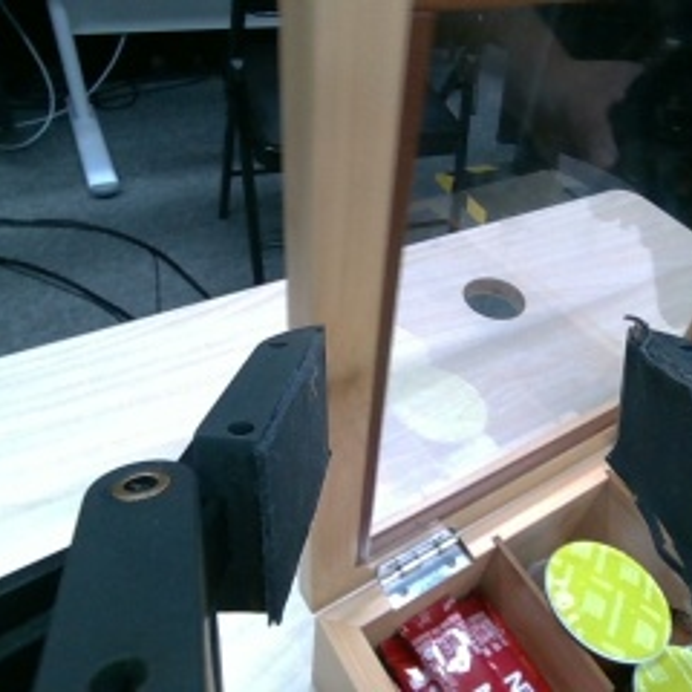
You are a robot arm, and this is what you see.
The breadth of the hinge is about 1.8 centimeters.
Tip to tip, the hinge measures about 3.8 centimeters.
The hinge sits 25.0 centimeters from the camera.
